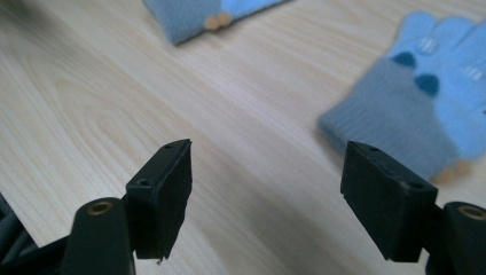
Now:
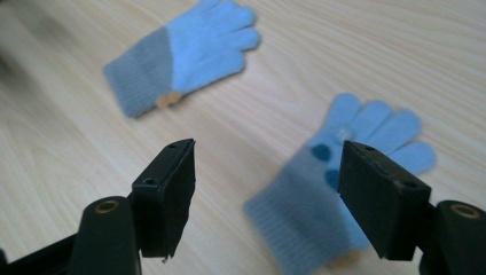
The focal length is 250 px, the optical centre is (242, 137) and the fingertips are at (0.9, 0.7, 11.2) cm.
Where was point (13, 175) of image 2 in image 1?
[32, 109]
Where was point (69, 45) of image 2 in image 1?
out of view
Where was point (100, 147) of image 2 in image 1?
[136, 75]
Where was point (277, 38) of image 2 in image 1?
out of view
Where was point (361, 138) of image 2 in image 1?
[445, 48]
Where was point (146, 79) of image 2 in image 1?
[191, 2]
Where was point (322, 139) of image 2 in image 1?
[401, 49]
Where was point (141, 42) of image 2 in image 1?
out of view
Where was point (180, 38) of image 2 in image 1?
out of view
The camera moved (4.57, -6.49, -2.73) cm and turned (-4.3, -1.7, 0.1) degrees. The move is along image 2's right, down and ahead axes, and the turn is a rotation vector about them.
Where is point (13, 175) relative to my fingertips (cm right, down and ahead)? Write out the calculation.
In image 1: (32, 109)
Lens distortion: small
With the camera's turn undone = (32, 109) rotated by (4.3, 1.7, -0.1) degrees = (42, 91)
Disparity in y = 91 − 175 = -84 px
Pixels from centre = 91 − 137 = -46 px
Depth = (focal length × move down − pixels from centre × move ahead) ÷ disparity = (250 × (-6.49) − (-46) × (-2.73)) ÷ (-84) = (-1622.5 − 125.58) ÷ (-84) = -1748.08 ÷ (-84) = 20.8 cm
Right of the camera ≈ -19.3 cm
Down from the camera ≈ 3.2 cm
Offset = (right, down, depth) − fingertips = (-19.3, 3.2, 20.8) − (0.9, 0.7, 11.2) = (-20.2, 2.5, 9.6) cm
If I closed now, would that point be between the fingertips? no
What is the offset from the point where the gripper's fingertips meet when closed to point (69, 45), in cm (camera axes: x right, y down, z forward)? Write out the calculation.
In image 1: out of view, so can't triangulate
Depth ≈ 24.3 cm
Right of the camera ≈ -17.0 cm
Down from the camera ≈ -9.1 cm
Offset = (right, down, depth) − fingertips = (-17.0, -9.1, 24.3) − (0.9, 0.7, 11.2) = (-17.9, -9.8, 13.1) cm
If I closed now, would that point be between the fingertips? no
